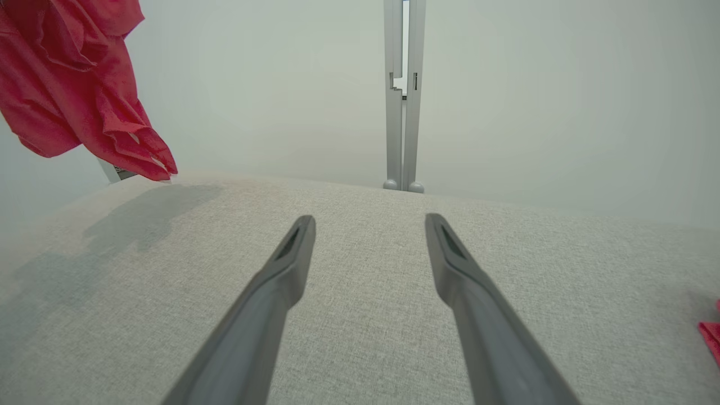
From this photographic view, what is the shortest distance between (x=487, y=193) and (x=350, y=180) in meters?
0.36

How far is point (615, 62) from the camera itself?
47.0cm

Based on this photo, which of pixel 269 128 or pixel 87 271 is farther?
pixel 269 128

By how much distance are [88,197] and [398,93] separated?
0.64 metres

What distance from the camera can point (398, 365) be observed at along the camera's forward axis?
0.645 ft

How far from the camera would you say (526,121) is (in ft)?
1.85

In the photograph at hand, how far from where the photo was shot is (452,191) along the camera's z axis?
0.70 m

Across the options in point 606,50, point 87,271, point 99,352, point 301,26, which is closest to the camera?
point 99,352

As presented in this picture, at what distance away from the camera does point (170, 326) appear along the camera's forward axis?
0.23 metres

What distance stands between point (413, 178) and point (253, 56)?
0.51 metres

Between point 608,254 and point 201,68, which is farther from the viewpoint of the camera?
point 201,68

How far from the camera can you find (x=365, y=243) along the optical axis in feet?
1.01

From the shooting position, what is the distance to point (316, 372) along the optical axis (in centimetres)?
19.5

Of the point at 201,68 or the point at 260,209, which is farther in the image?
the point at 201,68

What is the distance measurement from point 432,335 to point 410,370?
3.3 centimetres

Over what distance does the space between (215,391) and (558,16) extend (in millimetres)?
665

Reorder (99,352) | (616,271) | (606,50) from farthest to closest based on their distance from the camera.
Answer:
1. (606,50)
2. (616,271)
3. (99,352)

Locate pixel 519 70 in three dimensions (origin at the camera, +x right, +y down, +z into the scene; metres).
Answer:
(0.307, -0.255, 0.527)

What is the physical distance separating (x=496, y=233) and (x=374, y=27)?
49.2 centimetres

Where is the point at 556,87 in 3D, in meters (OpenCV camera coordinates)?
(0.374, -0.219, 0.519)

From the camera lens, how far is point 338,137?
2.404 ft

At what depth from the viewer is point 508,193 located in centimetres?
65.3

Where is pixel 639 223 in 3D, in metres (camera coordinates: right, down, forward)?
(0.349, 0.026, 0.336)
